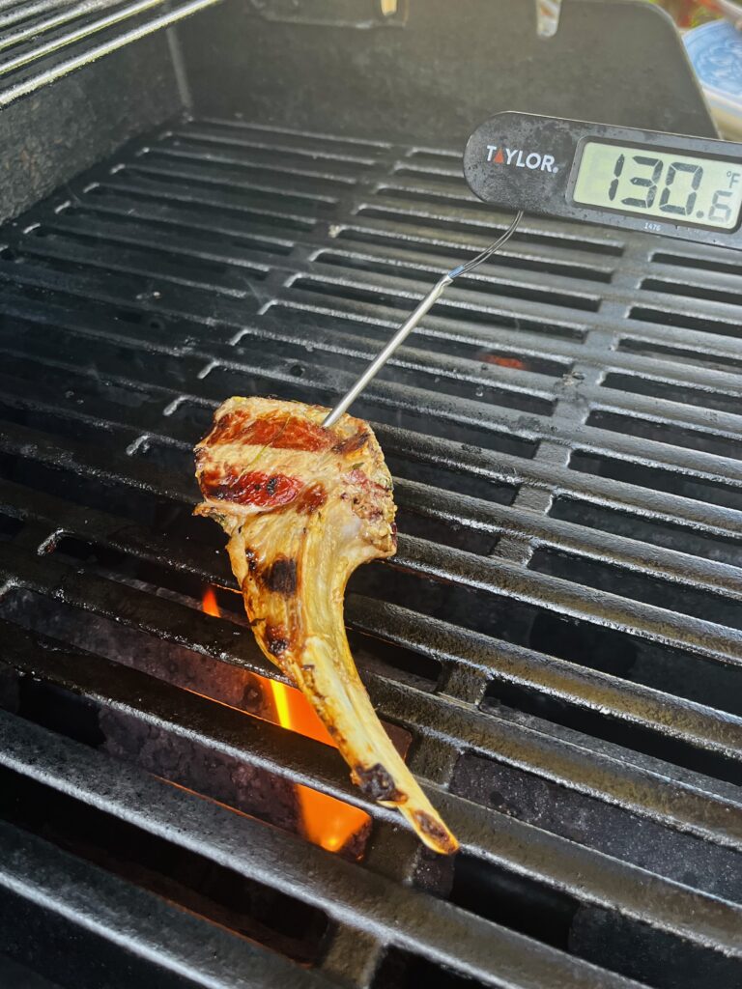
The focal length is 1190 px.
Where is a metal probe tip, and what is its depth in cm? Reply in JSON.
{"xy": [413, 324], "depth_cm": 35.6}
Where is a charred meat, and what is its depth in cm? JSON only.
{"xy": [311, 564], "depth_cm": 30.4}
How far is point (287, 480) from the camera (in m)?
0.318
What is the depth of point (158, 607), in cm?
32.0
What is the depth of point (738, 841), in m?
0.274
